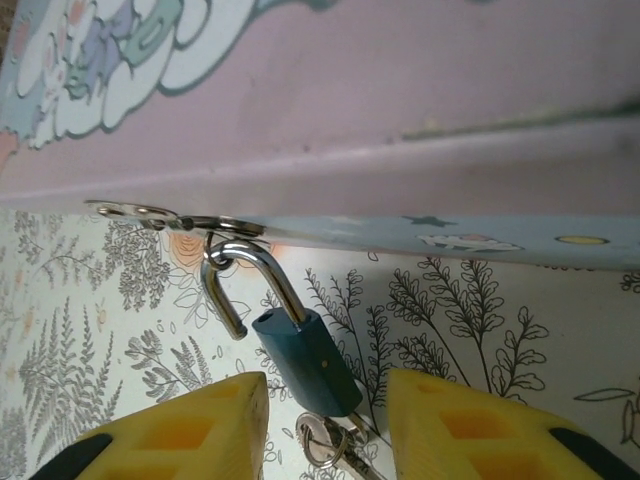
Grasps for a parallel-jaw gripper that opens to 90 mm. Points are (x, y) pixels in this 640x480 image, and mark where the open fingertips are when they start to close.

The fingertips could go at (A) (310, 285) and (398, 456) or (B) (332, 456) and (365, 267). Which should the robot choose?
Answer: B

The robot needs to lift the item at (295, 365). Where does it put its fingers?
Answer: [[323, 275], [323, 447]]

